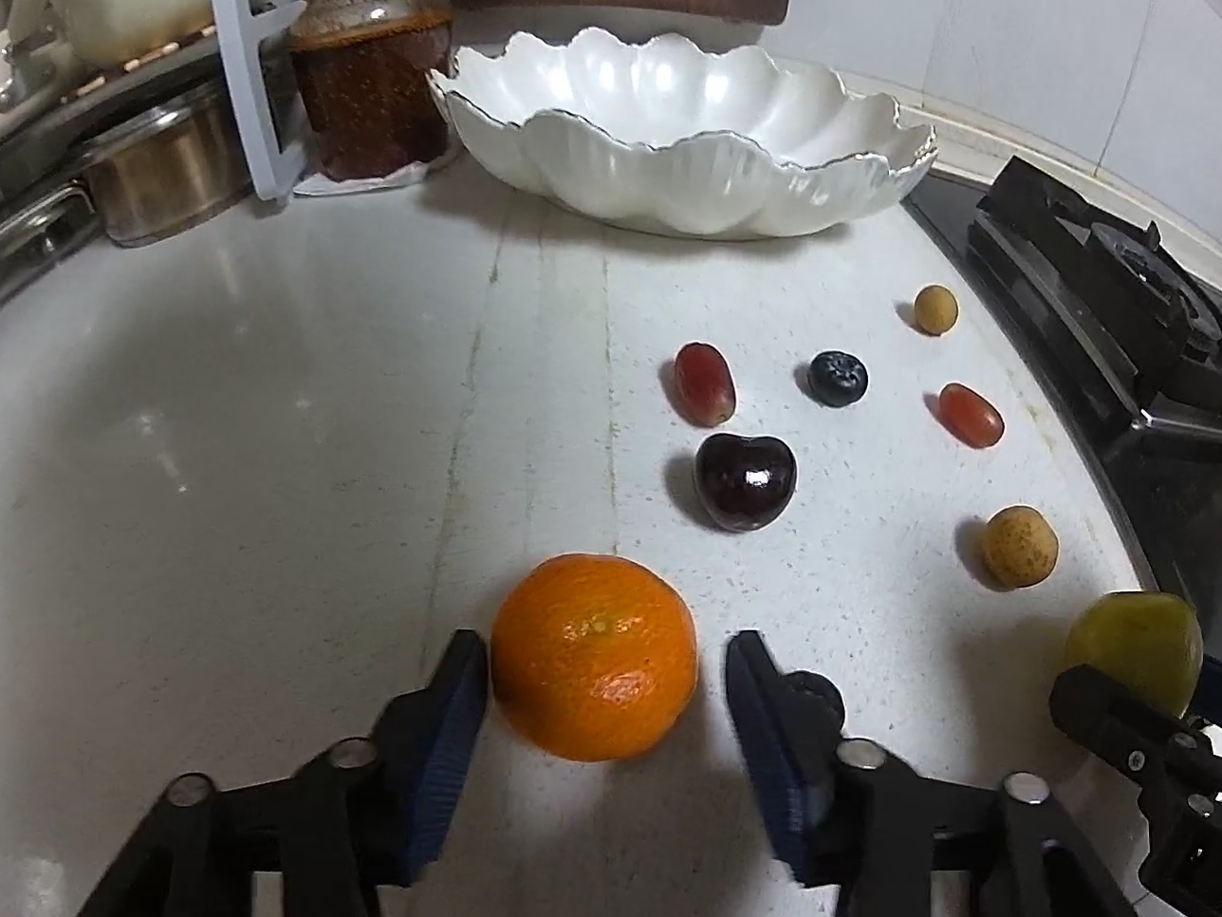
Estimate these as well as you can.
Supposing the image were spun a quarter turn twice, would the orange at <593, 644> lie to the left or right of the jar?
left
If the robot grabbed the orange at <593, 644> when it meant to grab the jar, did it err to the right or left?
right
